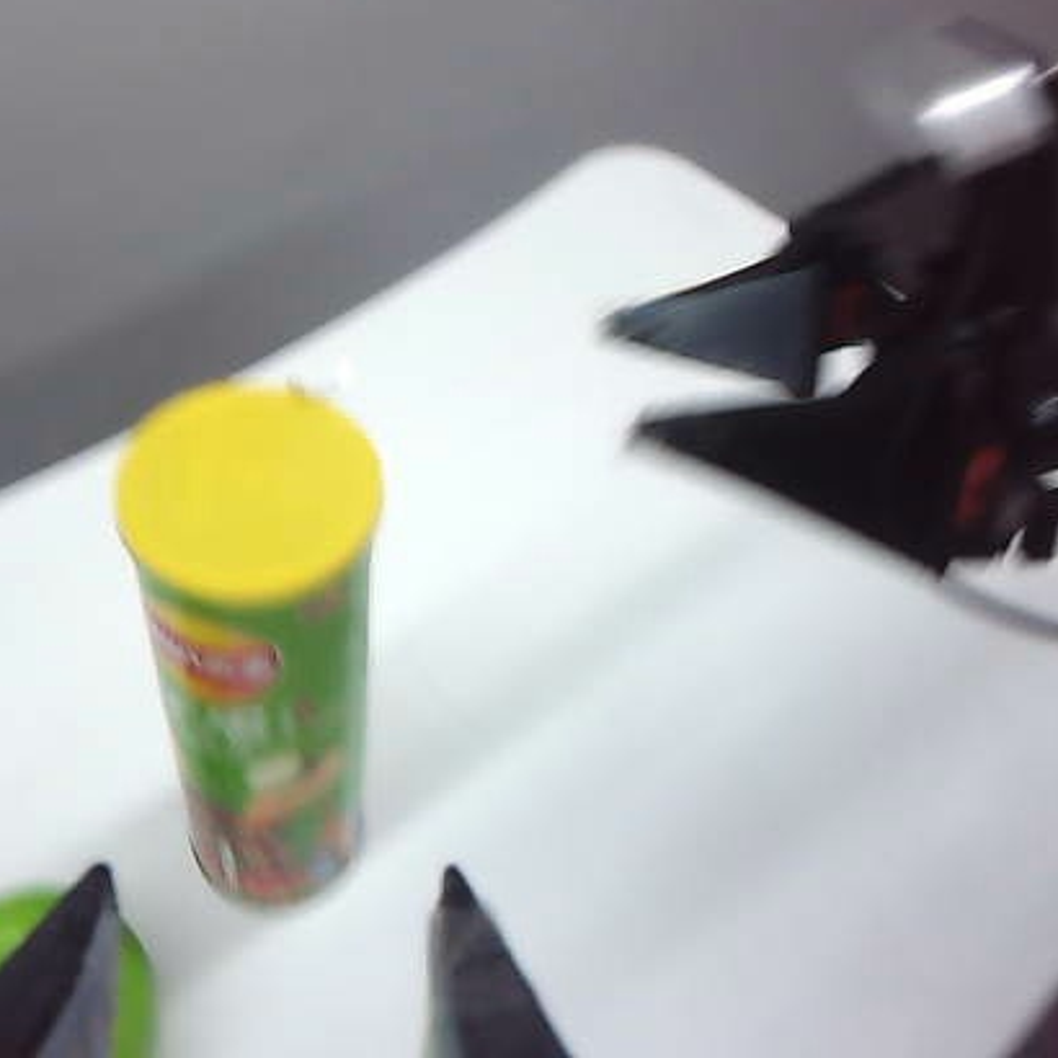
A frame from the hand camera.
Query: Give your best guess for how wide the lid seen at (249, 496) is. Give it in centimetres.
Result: around 7.0 centimetres
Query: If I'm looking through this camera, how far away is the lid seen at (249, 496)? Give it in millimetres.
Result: around 312 millimetres
